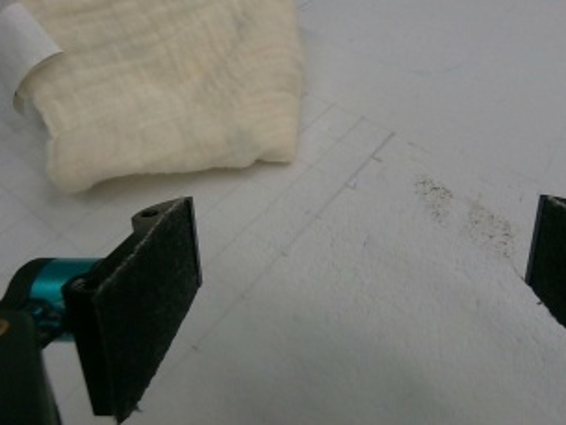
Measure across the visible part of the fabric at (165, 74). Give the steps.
Actual size ~ 13.7 cm
Endpoints: (19, 94), (300, 56)
Size in pixels = sqrt((300 - 19)**2 + (94 - 56)**2) = 284 px
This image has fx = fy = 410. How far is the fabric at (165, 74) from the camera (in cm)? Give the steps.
Distance = focal length * actual size / size in pixels = 410 * 13.7 / 284 = 19.8 cm
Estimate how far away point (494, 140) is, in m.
0.214
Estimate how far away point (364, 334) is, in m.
0.141
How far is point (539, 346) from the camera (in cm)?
14.1
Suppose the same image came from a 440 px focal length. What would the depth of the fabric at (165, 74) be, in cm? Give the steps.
Distance = focal length * actual size / size in pixels = 440 * 13.7 / 284 = 21.2 cm
